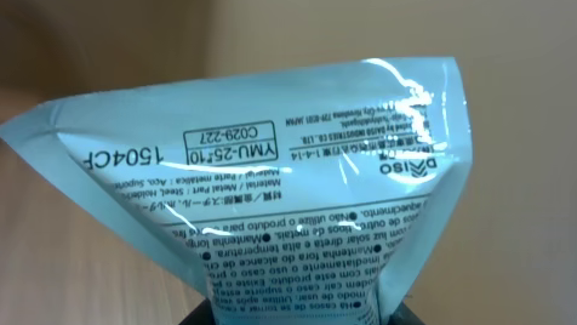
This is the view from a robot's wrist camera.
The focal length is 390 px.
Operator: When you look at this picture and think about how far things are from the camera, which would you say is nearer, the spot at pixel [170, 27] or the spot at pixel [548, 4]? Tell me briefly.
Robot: Should be the spot at pixel [548, 4].
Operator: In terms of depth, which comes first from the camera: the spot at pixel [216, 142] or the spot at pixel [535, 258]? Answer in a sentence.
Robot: The spot at pixel [216, 142] is the nearer one.
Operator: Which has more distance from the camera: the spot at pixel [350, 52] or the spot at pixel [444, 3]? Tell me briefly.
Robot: The spot at pixel [350, 52], by depth.
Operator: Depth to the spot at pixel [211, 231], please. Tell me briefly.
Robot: Approximately 6.7 centimetres.
